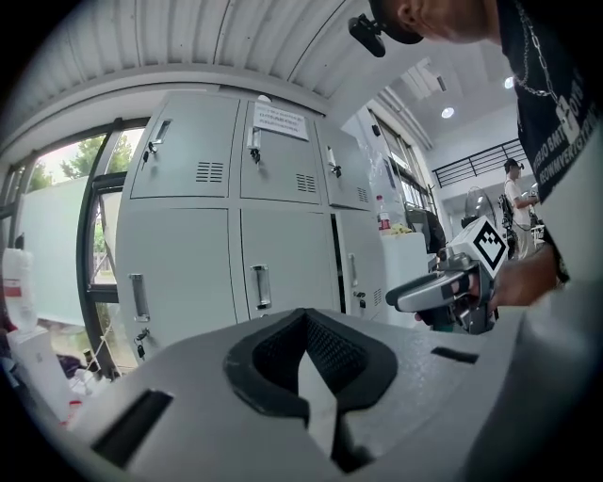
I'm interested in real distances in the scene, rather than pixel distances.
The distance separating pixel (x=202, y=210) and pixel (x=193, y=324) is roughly 10.7 inches.
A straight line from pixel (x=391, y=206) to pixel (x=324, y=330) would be 41.3 inches long.
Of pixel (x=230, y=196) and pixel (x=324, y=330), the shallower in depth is pixel (x=324, y=330).
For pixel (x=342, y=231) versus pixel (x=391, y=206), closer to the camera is pixel (x=342, y=231).
